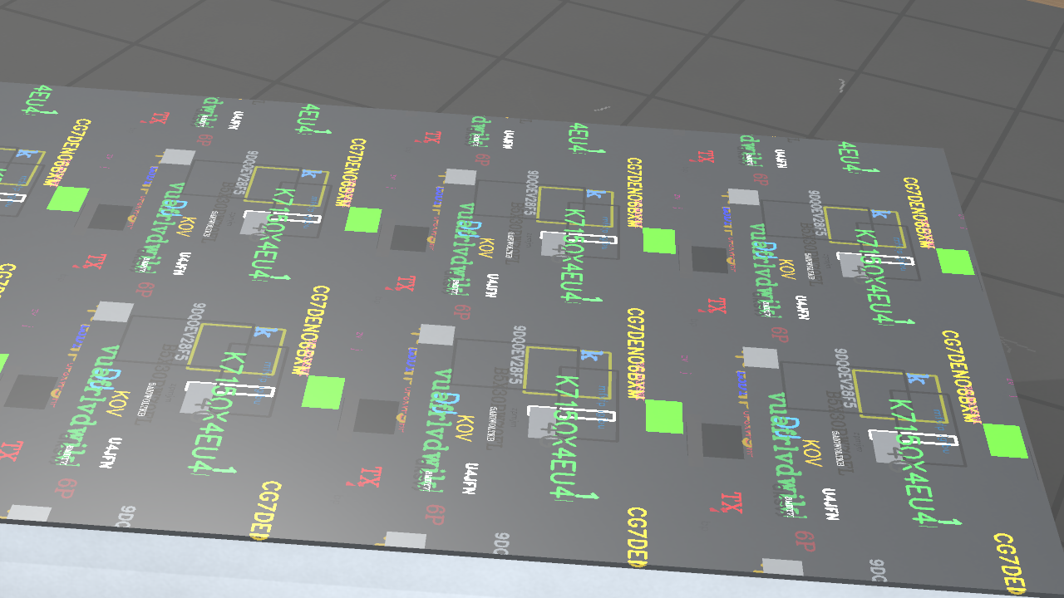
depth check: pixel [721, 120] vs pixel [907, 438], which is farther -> pixel [721, 120]
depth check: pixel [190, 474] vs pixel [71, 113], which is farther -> pixel [71, 113]
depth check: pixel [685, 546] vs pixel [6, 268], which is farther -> pixel [6, 268]
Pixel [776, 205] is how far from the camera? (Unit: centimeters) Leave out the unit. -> 38.2
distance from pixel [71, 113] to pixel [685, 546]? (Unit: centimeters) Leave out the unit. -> 17.9
